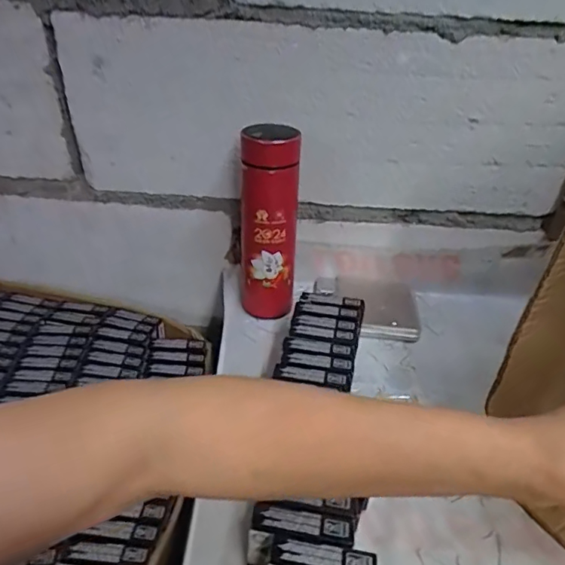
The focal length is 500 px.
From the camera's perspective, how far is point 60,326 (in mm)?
624

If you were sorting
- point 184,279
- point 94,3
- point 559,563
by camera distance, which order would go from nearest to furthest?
point 559,563 → point 94,3 → point 184,279

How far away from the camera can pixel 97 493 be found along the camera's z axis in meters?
0.251

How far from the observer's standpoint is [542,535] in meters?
0.405

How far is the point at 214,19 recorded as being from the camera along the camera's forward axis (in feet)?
1.779

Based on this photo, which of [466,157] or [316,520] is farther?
[466,157]

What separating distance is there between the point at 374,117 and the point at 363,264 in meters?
0.192

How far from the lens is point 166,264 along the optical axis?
70.8 centimetres

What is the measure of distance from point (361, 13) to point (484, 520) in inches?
20.05

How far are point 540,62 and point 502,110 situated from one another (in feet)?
0.191

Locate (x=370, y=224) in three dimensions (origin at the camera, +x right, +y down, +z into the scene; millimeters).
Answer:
(115, -77, 655)

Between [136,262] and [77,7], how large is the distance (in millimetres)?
319

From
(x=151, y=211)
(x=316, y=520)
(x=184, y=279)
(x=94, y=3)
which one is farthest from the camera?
(x=184, y=279)

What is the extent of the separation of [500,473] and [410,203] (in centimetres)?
43.5

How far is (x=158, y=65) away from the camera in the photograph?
0.603 m

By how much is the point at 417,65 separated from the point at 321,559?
492 mm

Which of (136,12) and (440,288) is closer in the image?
(136,12)

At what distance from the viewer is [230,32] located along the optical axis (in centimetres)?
55.2

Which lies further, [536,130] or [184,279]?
[184,279]

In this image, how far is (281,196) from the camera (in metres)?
0.547

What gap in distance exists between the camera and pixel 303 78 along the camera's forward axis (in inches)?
22.62

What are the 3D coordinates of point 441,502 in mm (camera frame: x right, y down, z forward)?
(135, 187, 423)

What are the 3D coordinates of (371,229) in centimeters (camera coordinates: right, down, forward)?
(11.7, -7.0, 65.6)
